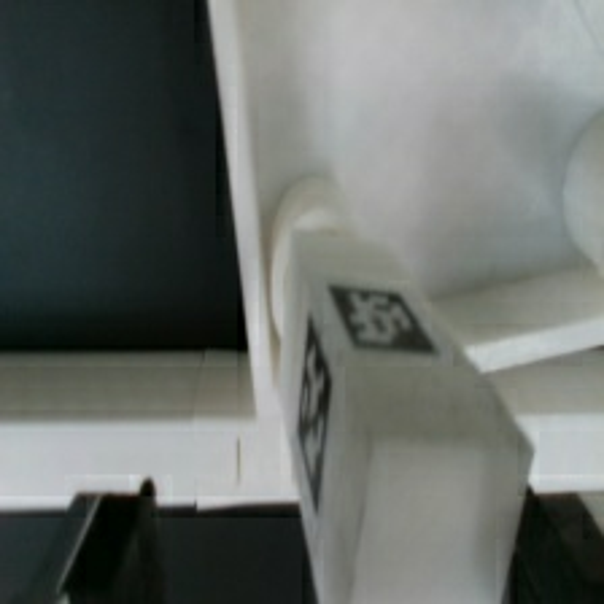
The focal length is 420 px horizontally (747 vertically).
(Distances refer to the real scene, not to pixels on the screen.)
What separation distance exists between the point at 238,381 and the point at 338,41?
0.079 meters

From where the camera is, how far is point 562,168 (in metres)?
0.166

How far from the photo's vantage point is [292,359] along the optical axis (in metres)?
0.101

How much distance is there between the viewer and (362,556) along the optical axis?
0.076 m

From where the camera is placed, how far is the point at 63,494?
14.8cm

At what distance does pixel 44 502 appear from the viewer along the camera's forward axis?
0.488 ft

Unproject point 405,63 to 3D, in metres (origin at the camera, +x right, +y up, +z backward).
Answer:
(0.036, 0.047, -0.152)

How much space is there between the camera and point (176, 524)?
193 mm

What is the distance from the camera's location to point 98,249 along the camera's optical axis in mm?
162

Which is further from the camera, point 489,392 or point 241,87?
point 241,87

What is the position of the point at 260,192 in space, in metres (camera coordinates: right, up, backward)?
(-0.017, 0.022, -0.159)

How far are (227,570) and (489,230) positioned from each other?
14.4 centimetres

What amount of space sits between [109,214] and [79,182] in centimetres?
1.2

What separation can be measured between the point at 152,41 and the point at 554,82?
145mm

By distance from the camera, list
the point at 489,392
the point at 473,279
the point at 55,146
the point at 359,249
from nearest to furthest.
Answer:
1. the point at 489,392
2. the point at 359,249
3. the point at 55,146
4. the point at 473,279

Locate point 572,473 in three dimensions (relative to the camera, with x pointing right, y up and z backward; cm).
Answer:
(10.4, -3.9, -16.6)

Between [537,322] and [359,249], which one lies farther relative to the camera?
[537,322]

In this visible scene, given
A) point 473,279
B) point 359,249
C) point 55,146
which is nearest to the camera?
point 359,249

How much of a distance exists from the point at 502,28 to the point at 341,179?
6.4cm

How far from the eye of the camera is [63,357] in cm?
16.7

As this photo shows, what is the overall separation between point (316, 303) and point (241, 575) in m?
0.139

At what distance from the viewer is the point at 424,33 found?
0.151m

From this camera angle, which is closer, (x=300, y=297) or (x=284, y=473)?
(x=300, y=297)
